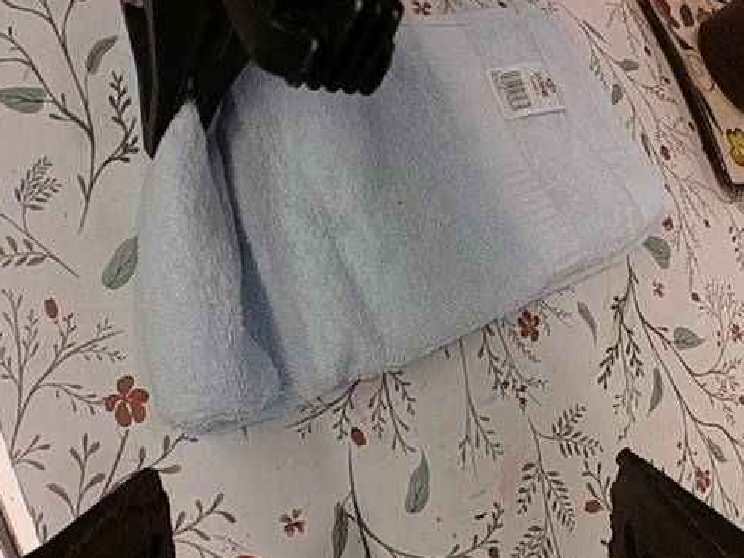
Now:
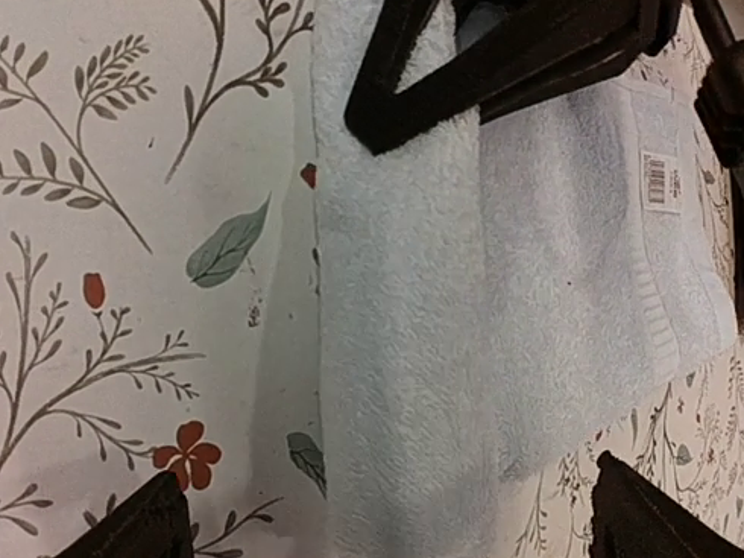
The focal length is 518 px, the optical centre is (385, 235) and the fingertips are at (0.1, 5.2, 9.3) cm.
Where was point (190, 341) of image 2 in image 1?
[113, 324]
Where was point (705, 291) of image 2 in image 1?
[610, 170]
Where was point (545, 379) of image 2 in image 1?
[390, 285]
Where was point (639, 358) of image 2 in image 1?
[520, 248]
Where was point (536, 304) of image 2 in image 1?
[364, 226]
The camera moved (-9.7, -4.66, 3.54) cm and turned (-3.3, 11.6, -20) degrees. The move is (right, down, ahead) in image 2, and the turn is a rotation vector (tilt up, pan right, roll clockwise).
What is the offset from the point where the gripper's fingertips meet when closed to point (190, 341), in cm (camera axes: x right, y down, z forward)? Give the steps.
In image 1: (113, 324)
Lens distortion: too large to triangulate
Depth by eye ~ 12.4 cm
Right of the camera ~ -5.0 cm
Down from the camera ~ 2.7 cm
Offset = (right, down, depth) - fingertips = (-5.0, 2.7, 12.4) - (0.1, 5.2, 9.3) = (-5.1, -2.5, 3.1) cm
Would the fingertips close on that exact spot? no
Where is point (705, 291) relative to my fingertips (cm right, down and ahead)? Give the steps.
In image 1: (610, 170)
Lens distortion: too large to triangulate
Depth by eye ~ 24.4 cm
Right of the camera ~ 17.4 cm
Down from the camera ~ 3.0 cm
Offset = (right, down, depth) - fingertips = (17.4, 3.0, 24.4) - (0.1, 5.2, 9.3) = (17.3, -2.2, 15.1) cm
Would the fingertips close on that exact spot? no
